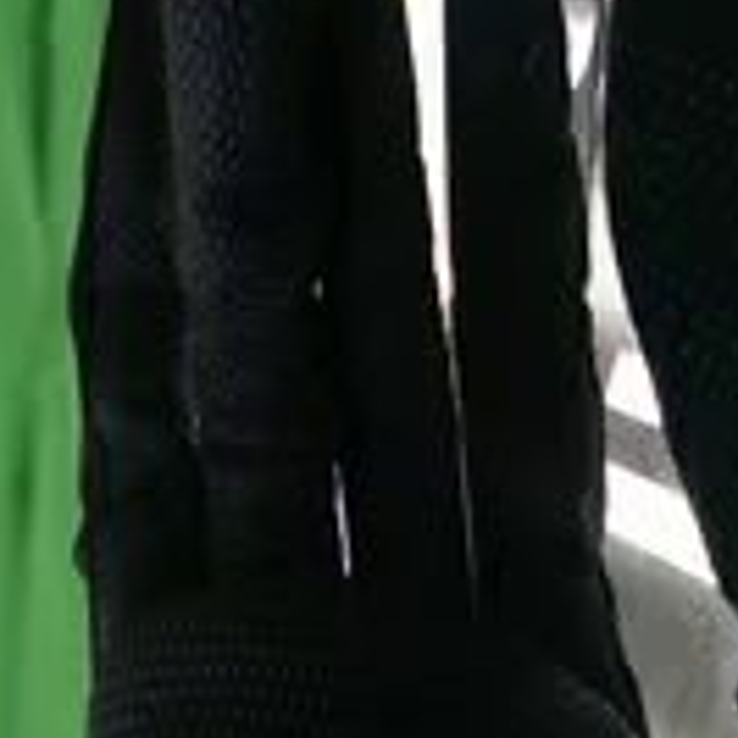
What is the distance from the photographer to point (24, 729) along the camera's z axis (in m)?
1.09

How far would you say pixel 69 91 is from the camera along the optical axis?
0.92 m

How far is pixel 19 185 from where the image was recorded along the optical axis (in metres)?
0.90

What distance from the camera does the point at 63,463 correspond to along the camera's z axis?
1.04 metres

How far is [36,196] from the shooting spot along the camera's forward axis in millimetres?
920

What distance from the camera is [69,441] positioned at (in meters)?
1.03
